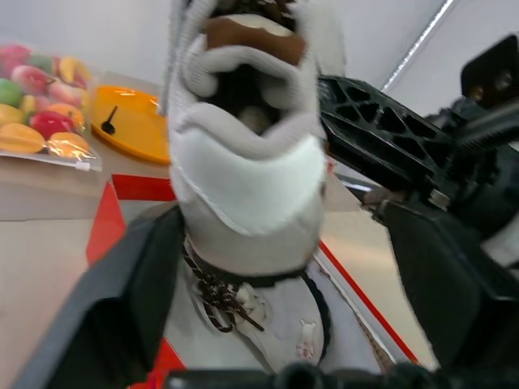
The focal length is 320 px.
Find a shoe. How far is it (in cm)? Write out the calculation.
Position in the image: (238, 100)
Edges: (171, 178), (323, 186)
Span in pixels = sqrt((323 - 171)**2 + (186 - 178)**2) = 152 px
True span ~ 4.3 cm
Distance from the camera = focal length * true span / span in pixels = 320 * 4.3 / 152 = 9.1 cm
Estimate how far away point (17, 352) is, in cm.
18.1
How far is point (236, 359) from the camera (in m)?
0.21
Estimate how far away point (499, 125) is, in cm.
11.4
